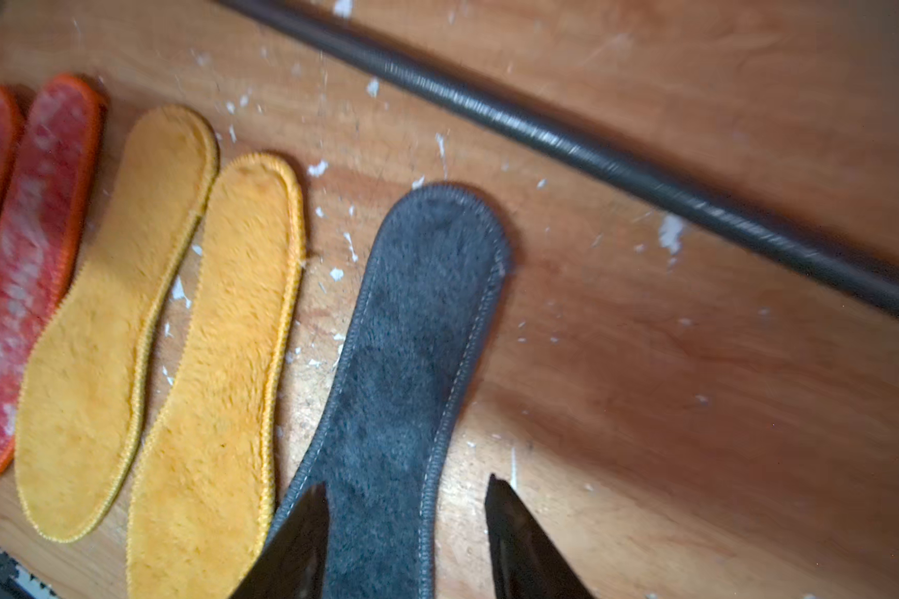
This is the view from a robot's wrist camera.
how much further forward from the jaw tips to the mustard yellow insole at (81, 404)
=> ~8.9 cm.
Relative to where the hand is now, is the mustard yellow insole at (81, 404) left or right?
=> Left.
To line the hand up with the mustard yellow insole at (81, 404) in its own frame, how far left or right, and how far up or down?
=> 18.7 cm to the left and 4.9 cm down.
